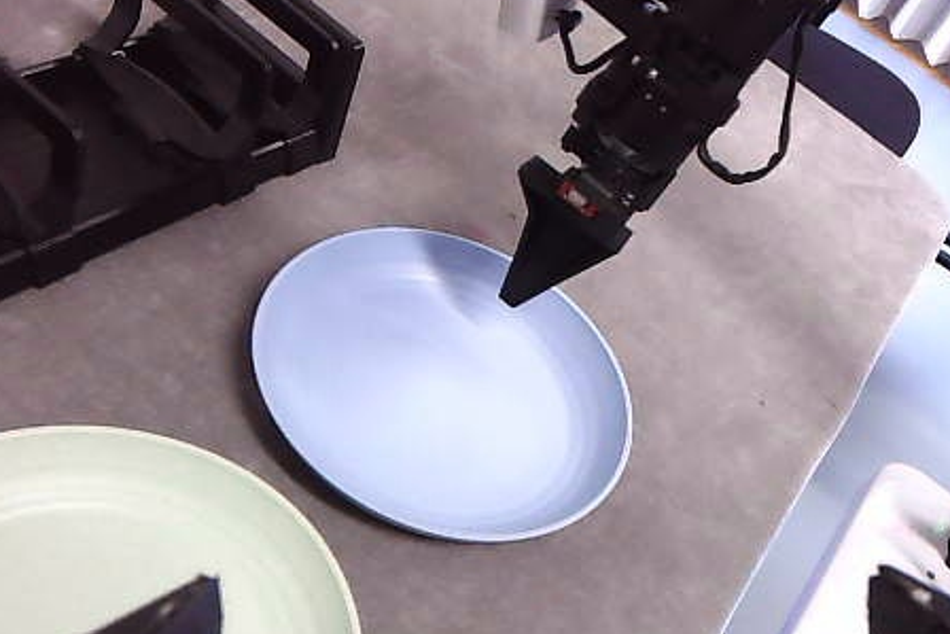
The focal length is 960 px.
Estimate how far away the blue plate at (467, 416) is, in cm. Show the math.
True size ≈ 20.1 cm
Opposite edges: (275, 276), (605, 496)
Size in pixels = sqrt((605 - 275)^2 + (496 - 276)^2) = 397 px
Depth = focal length * true size / size in pixels = 960 * 20.1 / 397 = 48.6 cm
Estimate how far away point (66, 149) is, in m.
0.420
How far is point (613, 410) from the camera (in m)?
0.535
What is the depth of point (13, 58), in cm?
53.2
